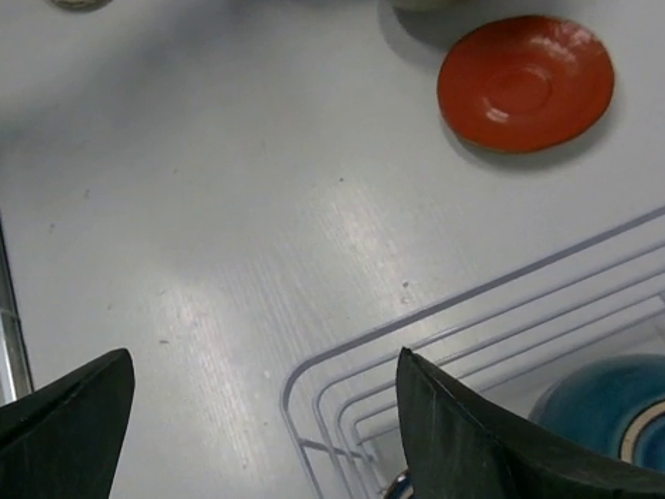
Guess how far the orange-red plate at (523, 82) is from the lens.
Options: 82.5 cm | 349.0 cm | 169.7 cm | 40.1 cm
40.1 cm
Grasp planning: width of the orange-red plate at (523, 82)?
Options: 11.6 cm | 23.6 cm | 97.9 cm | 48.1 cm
11.6 cm
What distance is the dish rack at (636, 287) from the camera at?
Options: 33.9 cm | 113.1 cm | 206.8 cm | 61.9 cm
33.9 cm
